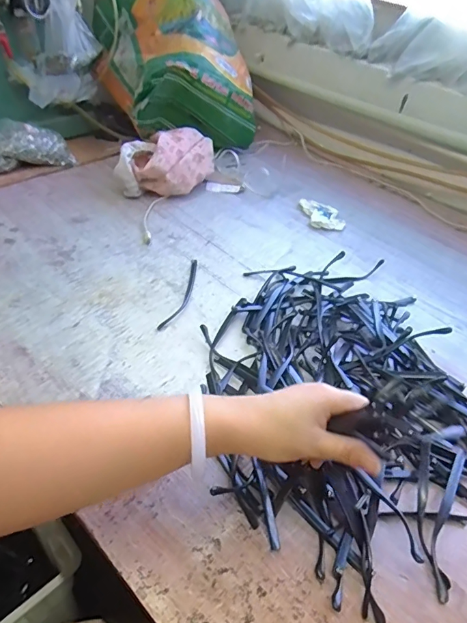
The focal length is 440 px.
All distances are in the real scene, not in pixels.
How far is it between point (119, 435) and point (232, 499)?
148mm

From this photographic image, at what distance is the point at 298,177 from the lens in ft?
2.78

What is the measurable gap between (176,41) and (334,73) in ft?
1.07

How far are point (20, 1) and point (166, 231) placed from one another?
0.39m

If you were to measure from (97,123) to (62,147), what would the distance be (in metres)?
0.13

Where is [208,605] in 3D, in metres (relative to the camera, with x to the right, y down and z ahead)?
(-0.019, 0.221, 0.329)

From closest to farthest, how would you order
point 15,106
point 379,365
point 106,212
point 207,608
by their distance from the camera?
1. point 207,608
2. point 379,365
3. point 106,212
4. point 15,106

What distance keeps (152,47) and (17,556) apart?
3.361ft

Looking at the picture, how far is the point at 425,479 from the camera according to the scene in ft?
1.33

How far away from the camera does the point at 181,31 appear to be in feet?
2.51

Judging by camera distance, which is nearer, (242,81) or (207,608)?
(207,608)

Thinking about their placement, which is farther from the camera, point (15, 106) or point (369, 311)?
point (15, 106)

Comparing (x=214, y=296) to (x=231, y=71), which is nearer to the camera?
(x=214, y=296)

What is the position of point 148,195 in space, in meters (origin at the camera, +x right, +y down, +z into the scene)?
(-0.147, -0.200, 0.757)

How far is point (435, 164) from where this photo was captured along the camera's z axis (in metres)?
0.80

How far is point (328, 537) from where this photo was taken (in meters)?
0.37

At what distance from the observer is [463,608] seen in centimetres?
34.6

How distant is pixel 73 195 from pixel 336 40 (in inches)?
23.62

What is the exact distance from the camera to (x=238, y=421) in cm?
31.7

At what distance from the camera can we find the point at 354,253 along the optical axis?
0.68 metres

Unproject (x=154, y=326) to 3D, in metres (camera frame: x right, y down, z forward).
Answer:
(-0.095, 0.019, 0.529)

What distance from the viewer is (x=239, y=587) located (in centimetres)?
34.0

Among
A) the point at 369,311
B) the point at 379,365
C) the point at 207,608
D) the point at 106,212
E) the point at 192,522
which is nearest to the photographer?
the point at 207,608
